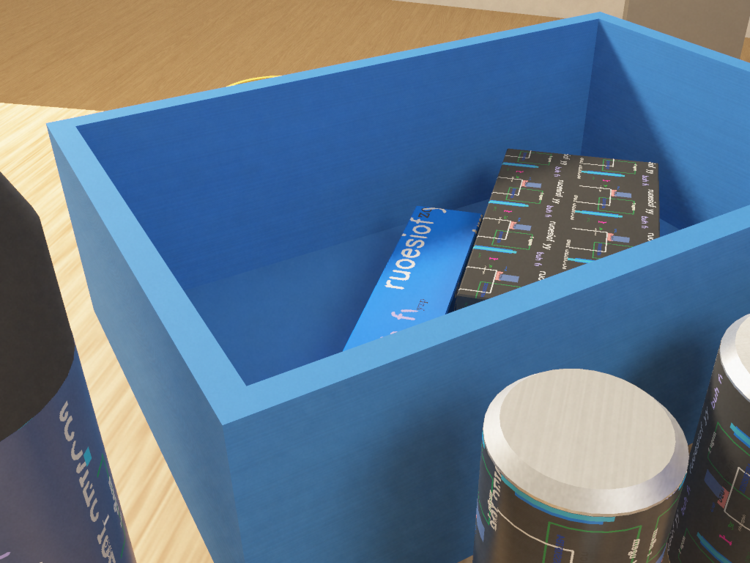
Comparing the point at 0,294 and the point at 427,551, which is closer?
the point at 0,294

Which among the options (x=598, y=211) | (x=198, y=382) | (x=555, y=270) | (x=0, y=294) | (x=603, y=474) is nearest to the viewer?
(x=0, y=294)

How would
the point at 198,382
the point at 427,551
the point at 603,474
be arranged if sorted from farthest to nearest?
the point at 427,551, the point at 198,382, the point at 603,474

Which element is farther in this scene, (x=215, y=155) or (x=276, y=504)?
(x=215, y=155)

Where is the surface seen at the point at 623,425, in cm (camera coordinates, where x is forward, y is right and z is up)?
(21.3, 6.5, -3.8)

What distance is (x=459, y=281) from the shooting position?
0.441 m

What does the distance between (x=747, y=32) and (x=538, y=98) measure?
3360 millimetres

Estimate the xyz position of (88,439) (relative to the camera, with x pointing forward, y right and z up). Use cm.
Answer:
(22.3, -7.8, -4.3)

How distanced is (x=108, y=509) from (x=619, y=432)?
0.481ft

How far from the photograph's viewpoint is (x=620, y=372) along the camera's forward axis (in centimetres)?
32.9

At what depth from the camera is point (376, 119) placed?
1.680ft

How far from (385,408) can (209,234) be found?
0.257 m

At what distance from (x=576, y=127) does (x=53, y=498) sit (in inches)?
19.22

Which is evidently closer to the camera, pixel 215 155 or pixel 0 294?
pixel 0 294

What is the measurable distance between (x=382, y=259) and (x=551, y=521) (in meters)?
0.338

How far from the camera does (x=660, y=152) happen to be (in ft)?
1.802

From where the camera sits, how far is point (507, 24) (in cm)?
367.4

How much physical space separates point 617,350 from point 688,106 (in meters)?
0.261

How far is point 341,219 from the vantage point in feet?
1.761

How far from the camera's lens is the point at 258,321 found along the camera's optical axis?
47.5cm

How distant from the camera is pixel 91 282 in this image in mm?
453

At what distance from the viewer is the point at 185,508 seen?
36.4 cm

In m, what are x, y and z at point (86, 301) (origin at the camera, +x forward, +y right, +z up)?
(0.500, -0.177, -0.012)
